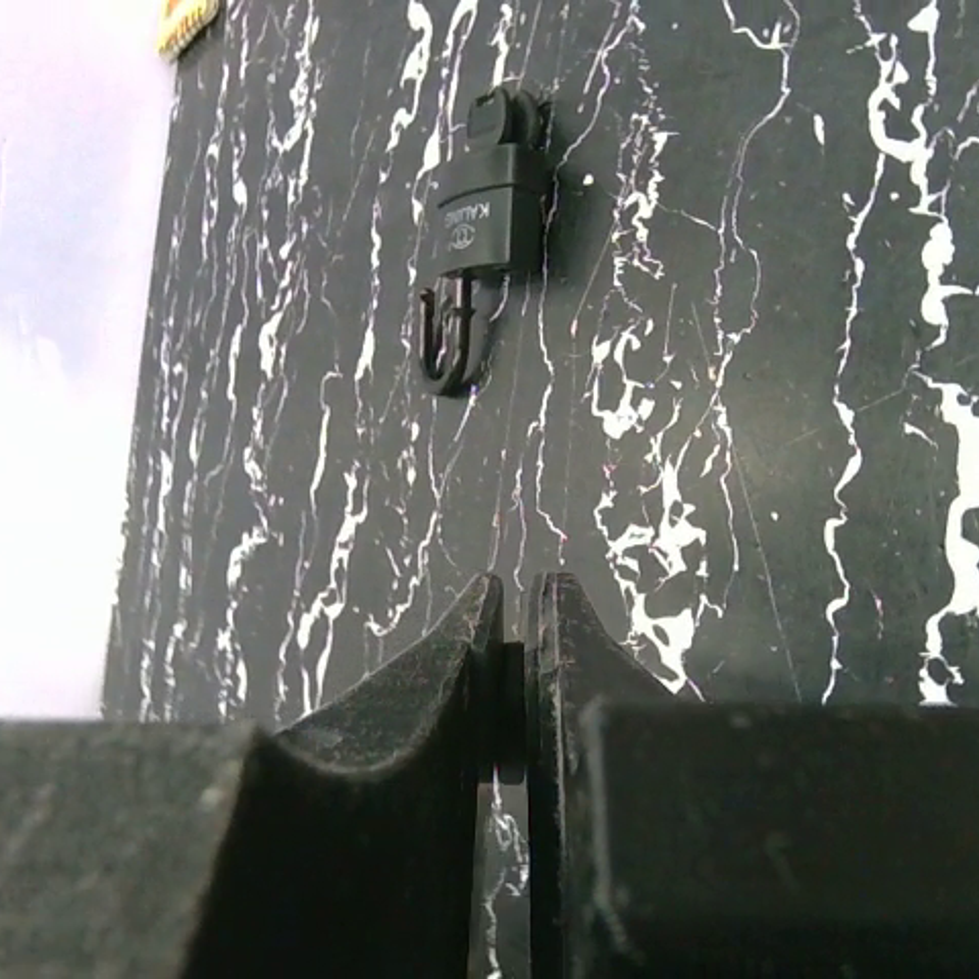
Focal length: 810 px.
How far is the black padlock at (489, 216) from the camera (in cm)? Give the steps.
Physical size ≈ 12.2 cm
Endpoints: (467, 378), (506, 93)
Apparent size = √((506 − 467)² + (378 − 93)²) = 288 px
Depth = focal length × physical size / apparent size = 810 × 12.2 / 288 = 34.3 cm
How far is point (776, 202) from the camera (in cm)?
26.4
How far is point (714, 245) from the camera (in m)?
0.280
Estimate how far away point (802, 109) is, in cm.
25.9
